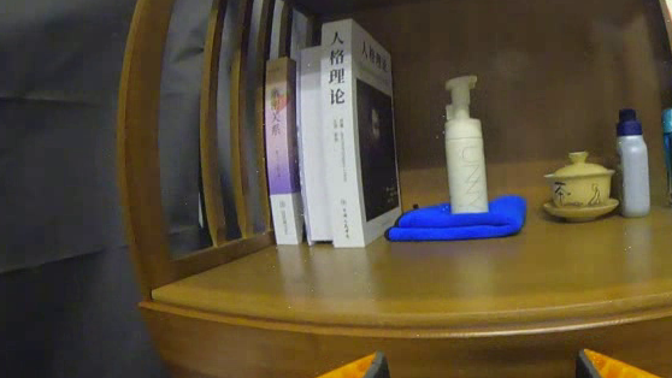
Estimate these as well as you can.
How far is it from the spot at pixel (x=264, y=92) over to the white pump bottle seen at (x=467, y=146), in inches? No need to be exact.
10
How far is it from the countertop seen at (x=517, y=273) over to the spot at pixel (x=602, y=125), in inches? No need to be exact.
14
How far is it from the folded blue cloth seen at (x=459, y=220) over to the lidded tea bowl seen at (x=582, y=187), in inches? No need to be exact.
6
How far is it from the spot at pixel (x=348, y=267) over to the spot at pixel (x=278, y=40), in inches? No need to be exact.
14
